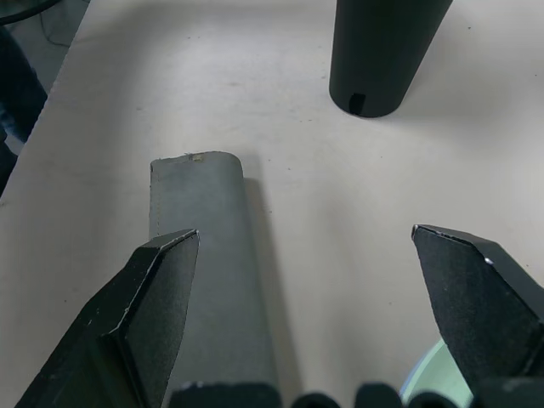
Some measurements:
the depth at the spot at pixel (x=453, y=350) (millimetres)? Format: JSON
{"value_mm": 80}
Give me the depth of the spot at pixel (x=241, y=248). I need it in millimetres. Format: JSON
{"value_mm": 147}
Which sits further from the lens, the spot at pixel (x=147, y=74) or the spot at pixel (x=512, y=368)? Format: JSON
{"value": "spot at pixel (x=147, y=74)"}
What's the z-distance of the spot at pixel (x=228, y=303) from the camera (millimetres)? Format: JSON
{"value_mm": 131}
